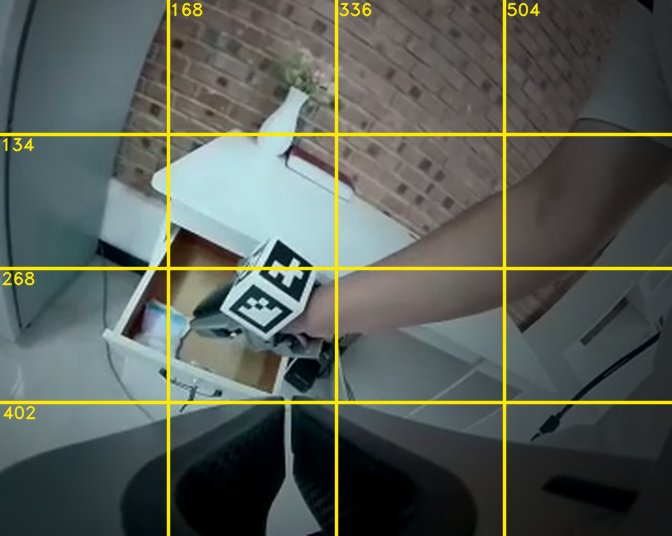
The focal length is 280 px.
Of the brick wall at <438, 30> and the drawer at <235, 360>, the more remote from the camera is the brick wall.
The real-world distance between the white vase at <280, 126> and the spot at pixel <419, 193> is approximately 65.7 centimeters.
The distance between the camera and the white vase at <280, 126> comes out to 88.8 centimeters.
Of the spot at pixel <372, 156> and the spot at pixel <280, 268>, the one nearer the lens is the spot at pixel <280, 268>.
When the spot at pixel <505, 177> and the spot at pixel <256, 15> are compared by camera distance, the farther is the spot at pixel <505, 177>.
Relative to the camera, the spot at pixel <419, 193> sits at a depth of 121.5 centimeters.
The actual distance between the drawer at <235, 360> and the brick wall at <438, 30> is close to 126.8 centimeters.
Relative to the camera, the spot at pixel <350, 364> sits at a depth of 145.1 centimeters.
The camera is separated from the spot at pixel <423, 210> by 126.3 centimeters.
